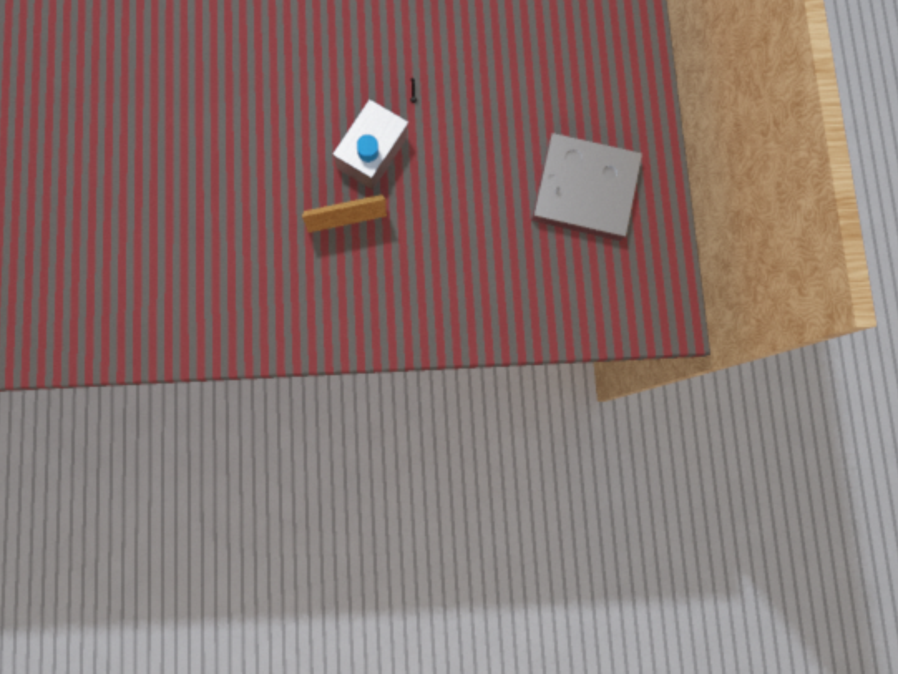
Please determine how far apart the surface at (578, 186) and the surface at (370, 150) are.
28.3 cm.
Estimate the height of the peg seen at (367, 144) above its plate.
2.7 cm.
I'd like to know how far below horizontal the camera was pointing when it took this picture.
82°.
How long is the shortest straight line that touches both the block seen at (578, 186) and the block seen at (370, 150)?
19.1 cm.
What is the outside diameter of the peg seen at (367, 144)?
3.0 cm.
